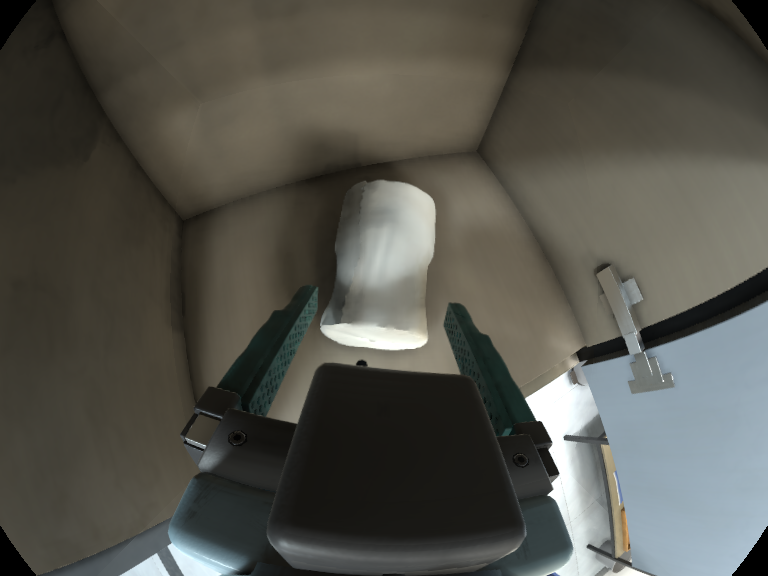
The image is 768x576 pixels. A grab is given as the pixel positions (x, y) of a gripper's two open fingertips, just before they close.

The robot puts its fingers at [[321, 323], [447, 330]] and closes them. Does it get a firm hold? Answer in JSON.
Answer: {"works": false, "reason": "off_balance"}

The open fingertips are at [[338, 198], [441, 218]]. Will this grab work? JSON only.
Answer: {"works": false, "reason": "off_balance"}

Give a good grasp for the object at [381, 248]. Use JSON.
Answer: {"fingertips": [[323, 256], [440, 273]]}

